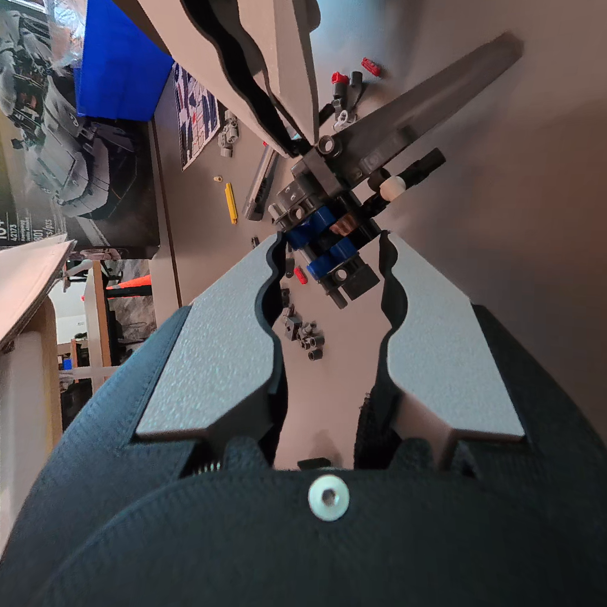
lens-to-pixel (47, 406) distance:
29 centimeters.
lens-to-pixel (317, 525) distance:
5 centimeters.
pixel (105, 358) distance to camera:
155 centimeters.
